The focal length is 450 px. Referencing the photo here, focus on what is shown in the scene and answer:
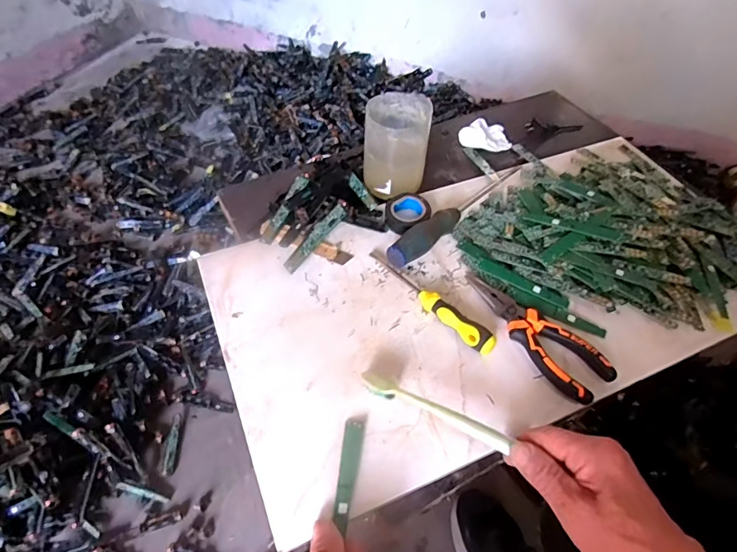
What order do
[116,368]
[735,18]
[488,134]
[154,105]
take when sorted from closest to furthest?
1. [488,134]
2. [116,368]
3. [735,18]
4. [154,105]

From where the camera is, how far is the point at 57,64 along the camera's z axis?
132.0 centimetres

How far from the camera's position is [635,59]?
3.533 feet

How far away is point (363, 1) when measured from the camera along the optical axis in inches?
49.17

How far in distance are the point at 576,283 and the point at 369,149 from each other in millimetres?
262

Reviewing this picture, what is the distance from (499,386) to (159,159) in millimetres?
1085

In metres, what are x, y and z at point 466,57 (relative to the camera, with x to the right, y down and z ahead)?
(0.265, -0.594, 1.231)

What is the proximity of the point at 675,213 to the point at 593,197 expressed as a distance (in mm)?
81

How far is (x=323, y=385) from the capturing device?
391 millimetres

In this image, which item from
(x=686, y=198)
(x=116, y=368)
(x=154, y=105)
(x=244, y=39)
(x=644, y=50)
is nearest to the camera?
(x=686, y=198)

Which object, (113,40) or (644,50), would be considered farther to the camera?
(113,40)

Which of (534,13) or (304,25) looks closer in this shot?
(534,13)

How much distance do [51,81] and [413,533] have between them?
151.3cm

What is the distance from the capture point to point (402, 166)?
507mm

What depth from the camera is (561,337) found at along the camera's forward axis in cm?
41.9

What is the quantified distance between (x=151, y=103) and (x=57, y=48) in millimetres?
325

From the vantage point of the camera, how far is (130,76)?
1343 mm

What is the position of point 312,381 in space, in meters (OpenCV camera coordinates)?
(-0.049, 0.091, 0.393)

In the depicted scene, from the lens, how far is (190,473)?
29.22 inches

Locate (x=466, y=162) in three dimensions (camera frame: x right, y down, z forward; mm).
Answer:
(129, -149, 597)

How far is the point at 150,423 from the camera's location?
30.14 inches

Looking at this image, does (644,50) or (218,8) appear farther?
(218,8)

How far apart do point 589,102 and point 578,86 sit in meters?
0.052
